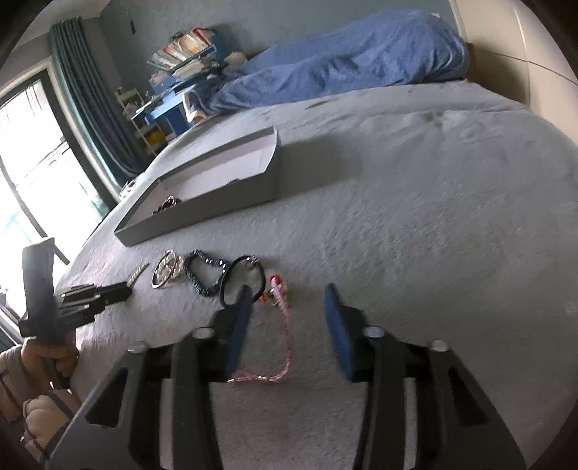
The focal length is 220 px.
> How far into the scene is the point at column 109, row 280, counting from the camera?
Roughly 26.2 cm from the viewpoint.
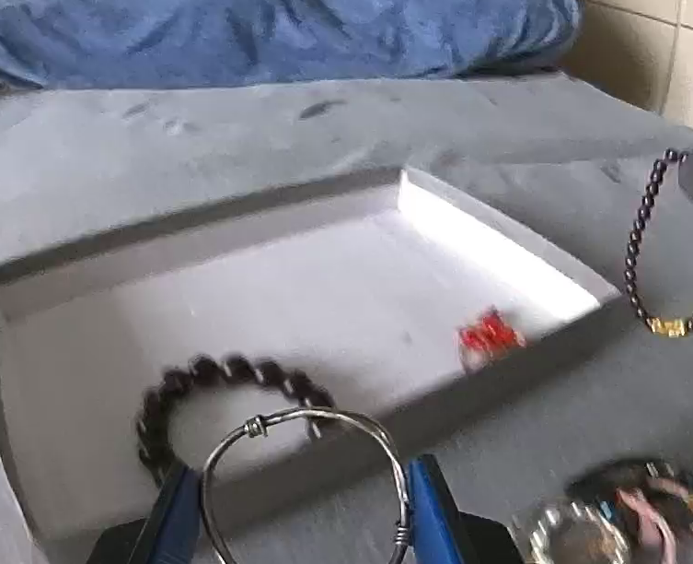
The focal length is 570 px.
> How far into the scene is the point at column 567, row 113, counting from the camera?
Roughly 79.2 cm from the viewpoint.
